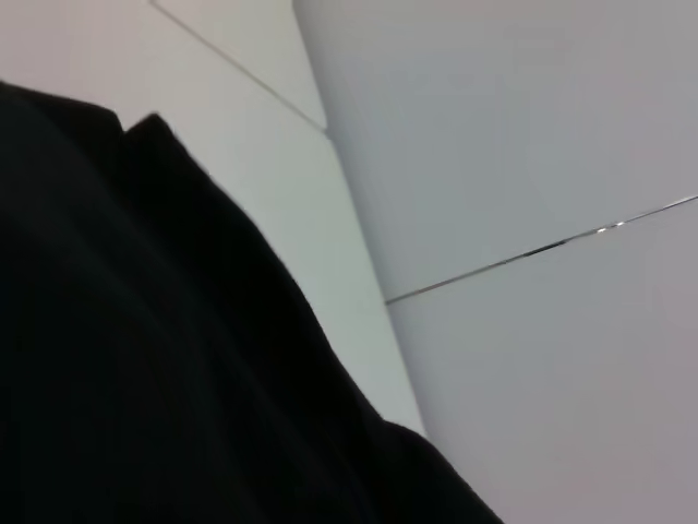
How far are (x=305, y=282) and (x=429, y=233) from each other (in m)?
0.22

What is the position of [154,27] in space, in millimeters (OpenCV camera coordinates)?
(-113, -143, 404)

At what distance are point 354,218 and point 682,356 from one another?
1.096 feet

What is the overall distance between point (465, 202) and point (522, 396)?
20.1cm

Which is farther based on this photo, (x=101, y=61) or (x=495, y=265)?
(x=495, y=265)

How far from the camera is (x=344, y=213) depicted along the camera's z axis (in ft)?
2.15

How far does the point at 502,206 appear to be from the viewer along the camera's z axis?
25.87 inches

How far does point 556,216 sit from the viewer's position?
0.64m

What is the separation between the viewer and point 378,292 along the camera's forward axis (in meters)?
0.68

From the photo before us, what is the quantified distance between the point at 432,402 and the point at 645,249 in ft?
0.83

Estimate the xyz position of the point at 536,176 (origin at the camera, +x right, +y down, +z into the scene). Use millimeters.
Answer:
(188, -87, 647)

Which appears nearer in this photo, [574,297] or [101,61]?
[101,61]

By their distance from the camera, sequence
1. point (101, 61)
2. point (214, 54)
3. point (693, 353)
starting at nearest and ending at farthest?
point (101, 61) → point (214, 54) → point (693, 353)

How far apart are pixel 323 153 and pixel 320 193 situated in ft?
0.24

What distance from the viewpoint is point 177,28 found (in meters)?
0.43

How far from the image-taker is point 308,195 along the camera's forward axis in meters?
0.57

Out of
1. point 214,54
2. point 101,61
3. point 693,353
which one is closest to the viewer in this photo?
point 101,61

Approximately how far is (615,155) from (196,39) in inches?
15.60

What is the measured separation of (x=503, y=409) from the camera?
0.66m

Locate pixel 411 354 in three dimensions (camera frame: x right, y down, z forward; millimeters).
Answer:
(73, 92, 690)

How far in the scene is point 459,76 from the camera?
2.194 ft

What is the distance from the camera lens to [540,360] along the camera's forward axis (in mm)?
650
